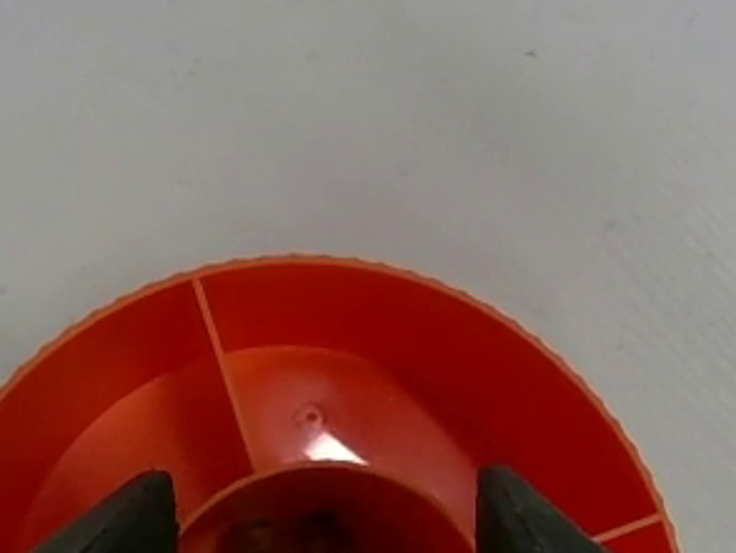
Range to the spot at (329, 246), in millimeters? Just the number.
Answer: 297
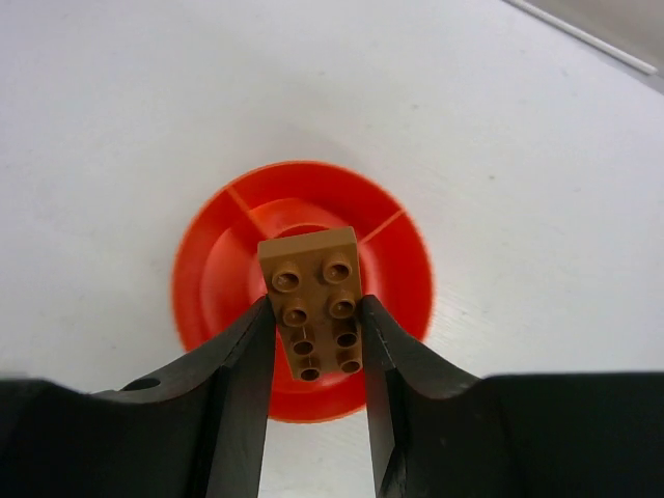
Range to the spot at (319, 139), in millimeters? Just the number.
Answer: 344
